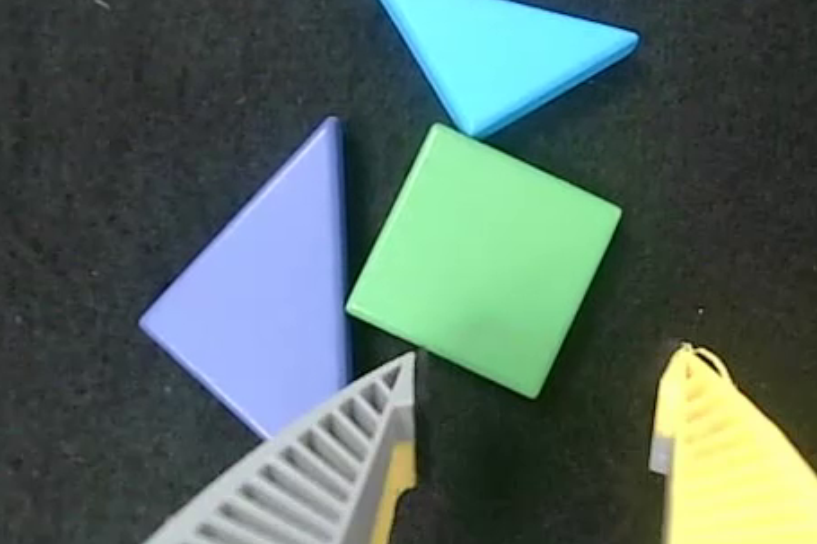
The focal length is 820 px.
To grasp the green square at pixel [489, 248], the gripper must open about thirty-four millimetres.
